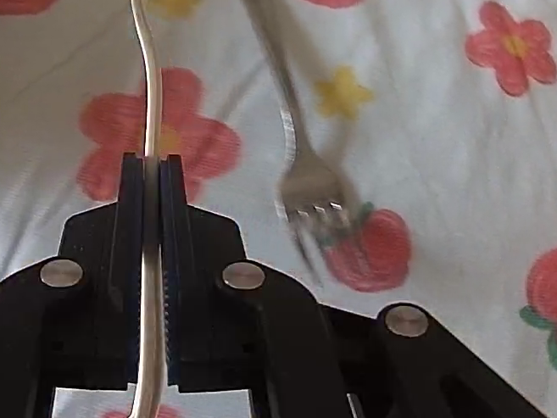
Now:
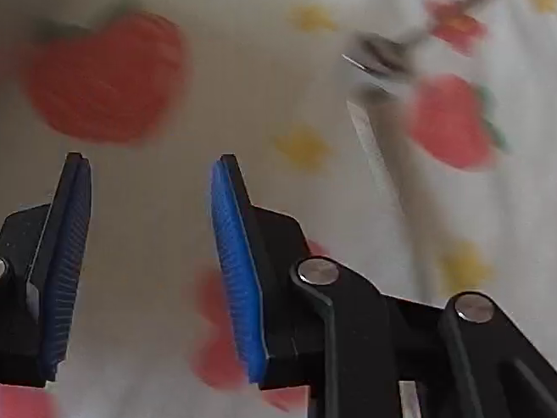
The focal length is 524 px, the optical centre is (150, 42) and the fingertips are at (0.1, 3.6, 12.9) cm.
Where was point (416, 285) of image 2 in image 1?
[289, 106]
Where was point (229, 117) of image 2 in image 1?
out of view
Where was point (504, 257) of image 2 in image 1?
[385, 81]
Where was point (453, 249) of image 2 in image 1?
[327, 74]
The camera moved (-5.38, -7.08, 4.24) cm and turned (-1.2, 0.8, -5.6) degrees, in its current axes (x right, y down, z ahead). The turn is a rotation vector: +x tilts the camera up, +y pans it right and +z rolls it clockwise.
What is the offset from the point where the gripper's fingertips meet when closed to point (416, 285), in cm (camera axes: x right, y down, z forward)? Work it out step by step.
Match in image 1: (289, 106)
Lens distortion: too large to triangulate
Depth: about 17.6 cm
Right of the camera: about 10.8 cm
Down from the camera: about 9.9 cm
Offset = (right, down, depth) - fingertips = (10.8, 9.9, 17.6) - (0.1, 3.6, 12.9) = (10.7, 6.3, 4.7) cm
Between the fingers? no
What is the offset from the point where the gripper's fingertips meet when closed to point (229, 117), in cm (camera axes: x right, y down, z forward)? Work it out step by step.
Match in image 1: out of view, so can't triangulate
Depth: about 22.9 cm
Right of the camera = (x - centre x) * depth / focal length = (229 - 150) * 22.9 / 524 = 3.5 cm
Down from the camera = (y - centre y) * depth / focal length = (117 - 42) * 22.9 / 524 = 3.3 cm
Offset = (right, down, depth) - fingertips = (3.5, 3.3, 22.9) - (0.1, 3.6, 12.9) = (3.4, -0.3, 10.0) cm
Between the fingers? no
